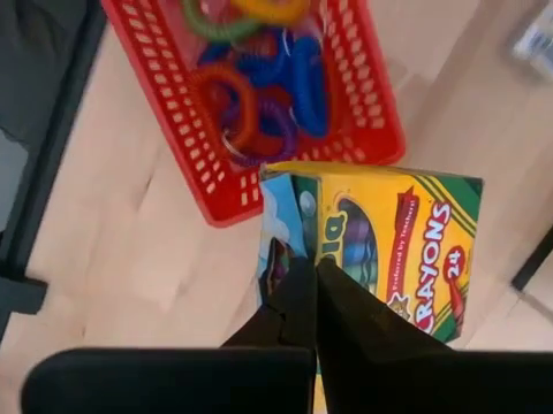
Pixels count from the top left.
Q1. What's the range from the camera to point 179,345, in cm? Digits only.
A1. 29.1

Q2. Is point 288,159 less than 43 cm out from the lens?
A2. Yes

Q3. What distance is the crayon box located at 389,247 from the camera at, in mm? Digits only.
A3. 131

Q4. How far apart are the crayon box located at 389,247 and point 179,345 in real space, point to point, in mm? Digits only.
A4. 218

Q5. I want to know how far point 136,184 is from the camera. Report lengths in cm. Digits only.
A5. 25.3

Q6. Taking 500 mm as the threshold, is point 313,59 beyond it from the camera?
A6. No

